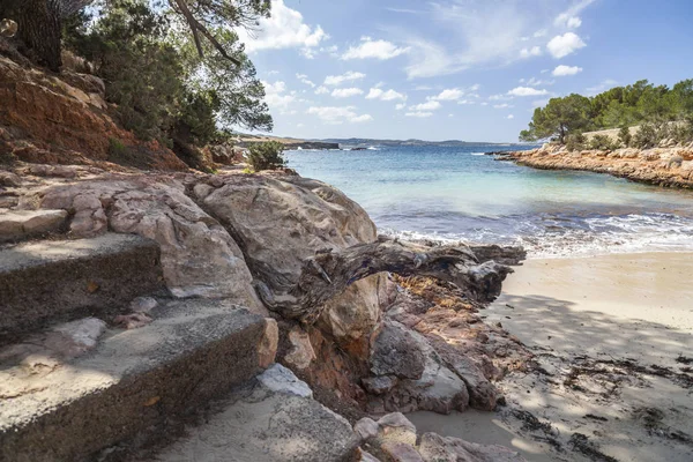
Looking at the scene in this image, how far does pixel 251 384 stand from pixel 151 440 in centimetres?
43

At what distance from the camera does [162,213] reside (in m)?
2.32

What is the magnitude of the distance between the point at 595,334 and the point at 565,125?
5644cm

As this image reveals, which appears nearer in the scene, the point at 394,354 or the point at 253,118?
the point at 394,354

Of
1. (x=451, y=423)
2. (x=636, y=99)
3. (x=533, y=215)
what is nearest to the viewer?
(x=451, y=423)

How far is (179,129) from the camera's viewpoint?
8133 mm

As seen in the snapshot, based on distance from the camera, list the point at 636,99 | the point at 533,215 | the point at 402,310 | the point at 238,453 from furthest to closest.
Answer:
the point at 636,99 → the point at 533,215 → the point at 402,310 → the point at 238,453

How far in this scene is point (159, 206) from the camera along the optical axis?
7.89ft

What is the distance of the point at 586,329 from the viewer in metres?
4.60

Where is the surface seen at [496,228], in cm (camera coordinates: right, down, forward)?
(435, -8, 1112)

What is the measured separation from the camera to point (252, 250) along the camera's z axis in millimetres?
2670

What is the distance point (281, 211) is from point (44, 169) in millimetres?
1729

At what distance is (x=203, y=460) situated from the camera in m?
1.20

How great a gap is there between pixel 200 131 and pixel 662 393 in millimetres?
8446

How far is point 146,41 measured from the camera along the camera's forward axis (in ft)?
23.6

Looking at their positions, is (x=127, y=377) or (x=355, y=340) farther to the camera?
(x=355, y=340)

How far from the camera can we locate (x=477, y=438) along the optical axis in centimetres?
278

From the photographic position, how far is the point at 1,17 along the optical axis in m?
4.83

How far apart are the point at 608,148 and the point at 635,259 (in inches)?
1381

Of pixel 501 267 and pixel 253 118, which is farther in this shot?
pixel 253 118

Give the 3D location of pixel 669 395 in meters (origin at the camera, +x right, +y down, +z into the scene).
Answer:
(2.76, 1.41, 3.27)

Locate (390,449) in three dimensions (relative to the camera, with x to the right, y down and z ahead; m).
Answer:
(0.22, 1.10, 1.92)

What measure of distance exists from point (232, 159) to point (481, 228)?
7857 mm
